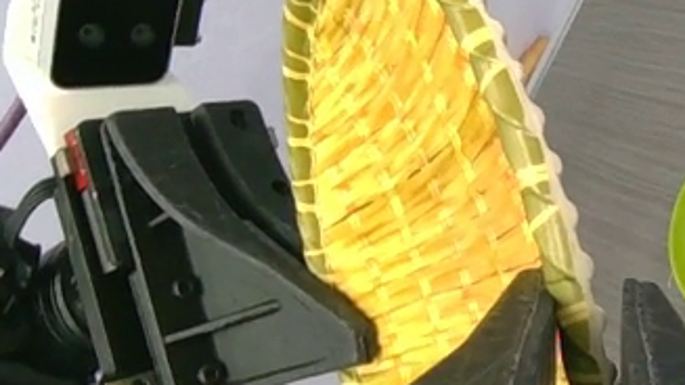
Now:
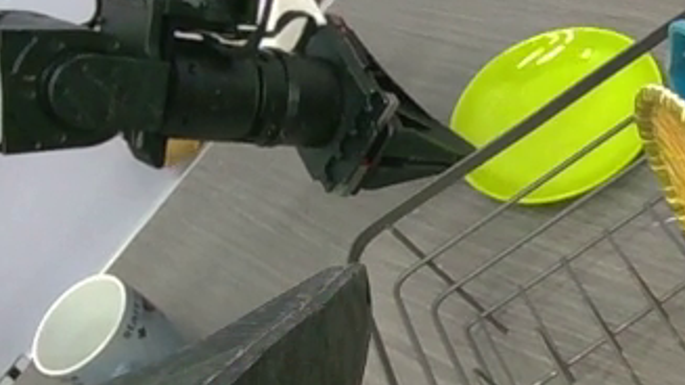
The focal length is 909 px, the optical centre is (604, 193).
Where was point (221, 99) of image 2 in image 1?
moved
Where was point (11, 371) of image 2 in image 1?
out of view
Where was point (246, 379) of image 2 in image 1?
on the gripper
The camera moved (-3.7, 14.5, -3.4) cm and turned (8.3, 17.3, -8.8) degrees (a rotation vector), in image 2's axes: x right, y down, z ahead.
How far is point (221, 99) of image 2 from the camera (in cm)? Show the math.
Same point in image 1: it moved, so can't triangulate
Depth by eye ≈ 48.6 cm
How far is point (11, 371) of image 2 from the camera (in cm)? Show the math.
Same point in image 1: out of view, so can't triangulate
Depth by eye ≈ 75.1 cm
